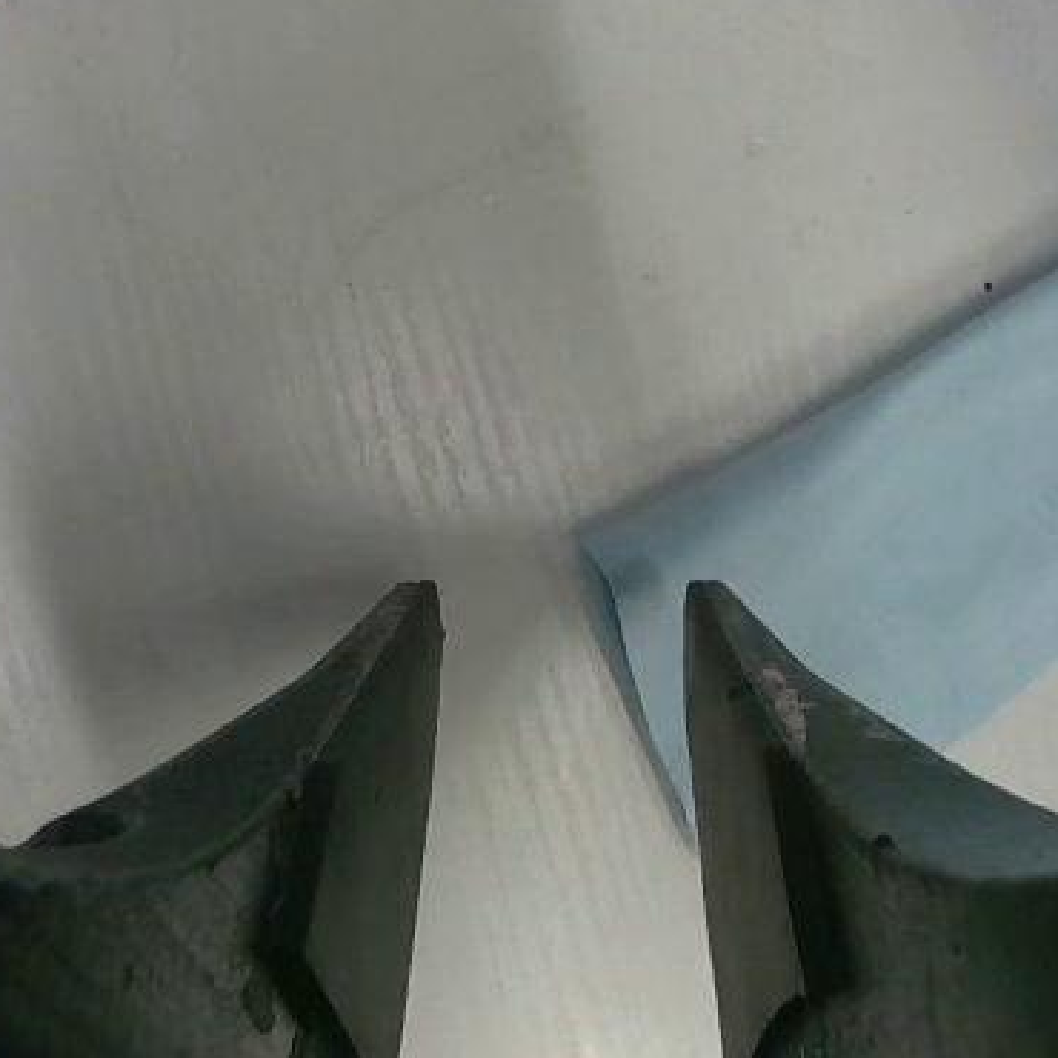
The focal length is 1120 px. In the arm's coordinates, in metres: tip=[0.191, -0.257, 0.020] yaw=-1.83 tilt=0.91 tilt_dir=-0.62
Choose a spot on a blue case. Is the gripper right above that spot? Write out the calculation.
Blue case: pixel (987, 524)
Going straight down, the gripper lands at: (527, 595)
Error right in the image ≈ 0.086 m
Error up in the image ≈ 0.005 m
Image right, in the arm's axes = (cos(yaw), sin(yaw)) = (cos(-1.83), sin(-1.83)) = (-0.256, -0.967)
Image up, in the arm's axes = (-sin(yaw), cos(yaw)) = (0.967, -0.256)
Move = error right × image right + error up × image up = 0.086 × (-0.256, -0.967) + 0.005 × (0.967, -0.256) = (-0.017, -0.084) m
Goal = tip + move = (0.191, -0.257) + (-0.017, -0.084) = (0.174, -0.341) m
Distance to move = √((-0.017)² + (-0.084)²) = 0.086 m
Lined up (within 0.02 m)? 0.086 ≥ 0.02, so no
